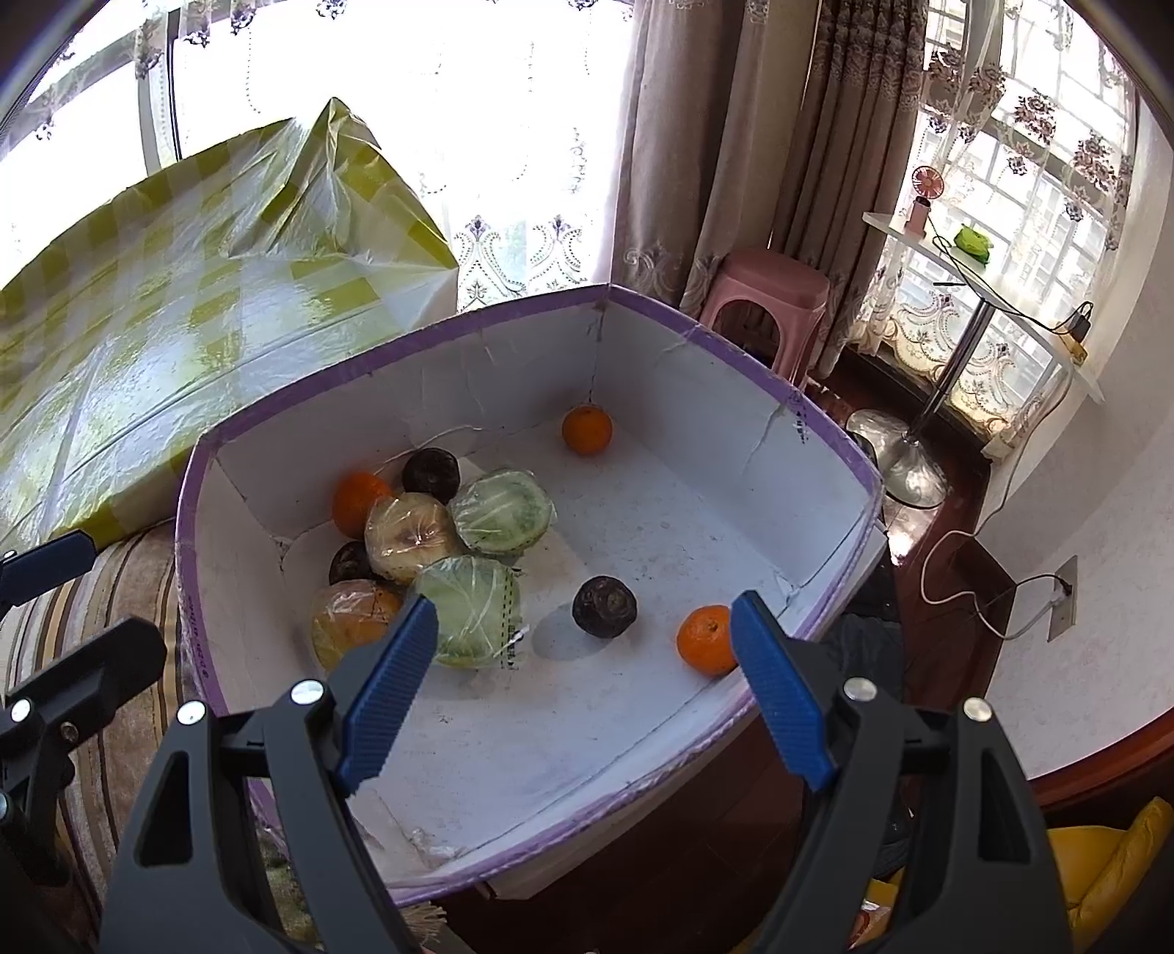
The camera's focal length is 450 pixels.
Quick check: how far is the pink stool seen at (764, 301) from the dark fruit seen at (604, 606)? around 99.6 cm
Which of these two is further from the camera: the dark fruit, the pink stool? the pink stool
How wide do my fingers need to spread to hold the dark fruit? around 3.6 cm
